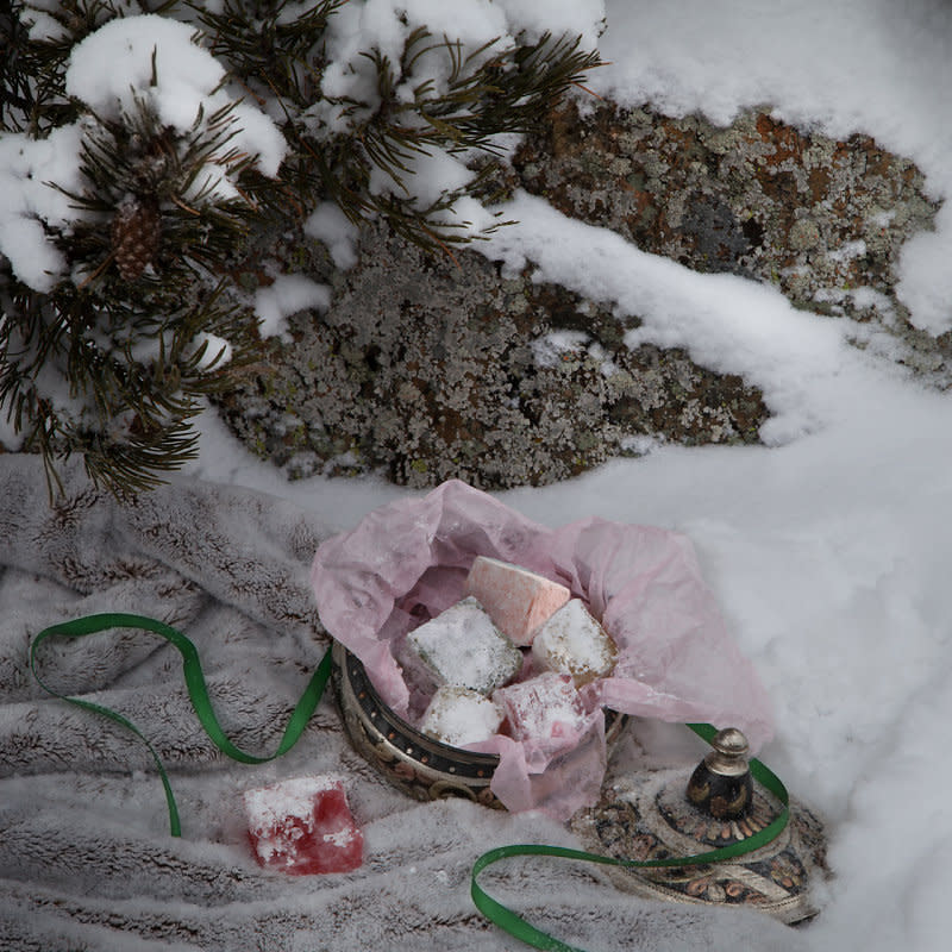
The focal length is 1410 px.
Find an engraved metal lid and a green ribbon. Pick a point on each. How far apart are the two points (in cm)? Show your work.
Engraved metal lid: pixel (706, 828), depth ≈ 51.2 cm
Green ribbon: pixel (192, 687), depth ≈ 55.7 cm
Offset in the image plane ≈ 20.0 cm
Depth offset = 55.7 − 51.2 = 4.5 cm
Distance = √(offset in the image plane² + depth offset²) = √(20.0² + 4.5²) = 20.5 cm
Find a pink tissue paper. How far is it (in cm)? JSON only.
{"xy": [582, 562], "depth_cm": 58.8}
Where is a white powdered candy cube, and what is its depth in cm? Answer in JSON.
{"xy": [465, 649], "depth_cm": 54.8}
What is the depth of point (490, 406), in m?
0.642
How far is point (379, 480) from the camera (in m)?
0.664
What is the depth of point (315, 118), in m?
0.526
